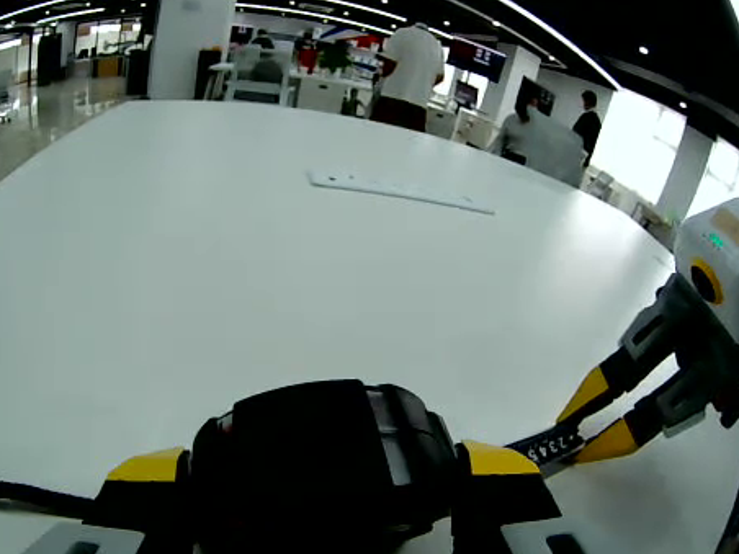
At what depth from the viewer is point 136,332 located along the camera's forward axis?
0.17 metres

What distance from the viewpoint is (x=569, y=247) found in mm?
492

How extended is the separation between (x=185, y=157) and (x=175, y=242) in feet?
0.70

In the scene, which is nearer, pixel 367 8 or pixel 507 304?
pixel 507 304

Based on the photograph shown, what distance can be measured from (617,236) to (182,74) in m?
5.35

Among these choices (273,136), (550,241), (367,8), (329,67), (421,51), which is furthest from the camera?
(367,8)

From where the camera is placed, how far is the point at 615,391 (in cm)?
17.9

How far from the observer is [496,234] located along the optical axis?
0.43m

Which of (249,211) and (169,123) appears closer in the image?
(249,211)

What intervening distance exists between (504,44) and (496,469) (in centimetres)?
745.5

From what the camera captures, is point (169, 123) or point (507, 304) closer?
point (507, 304)

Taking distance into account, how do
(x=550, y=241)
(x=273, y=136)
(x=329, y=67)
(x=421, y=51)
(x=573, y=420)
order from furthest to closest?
(x=329, y=67) > (x=421, y=51) > (x=273, y=136) > (x=550, y=241) > (x=573, y=420)

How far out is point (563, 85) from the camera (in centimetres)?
527.7

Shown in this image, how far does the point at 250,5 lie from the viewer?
4679mm

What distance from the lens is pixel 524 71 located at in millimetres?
5319

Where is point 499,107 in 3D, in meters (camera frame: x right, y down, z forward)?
(2.435, -3.095, 5.501)

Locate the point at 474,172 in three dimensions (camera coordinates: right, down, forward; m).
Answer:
(0.228, -0.222, 0.695)

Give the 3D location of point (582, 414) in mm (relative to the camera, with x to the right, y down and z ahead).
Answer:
(147, 91, 190)

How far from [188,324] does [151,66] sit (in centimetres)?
544.1

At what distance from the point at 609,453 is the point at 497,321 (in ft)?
0.48

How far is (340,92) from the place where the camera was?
3.01 meters

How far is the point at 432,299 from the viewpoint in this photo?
27.6 centimetres

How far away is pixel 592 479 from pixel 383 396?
194 millimetres
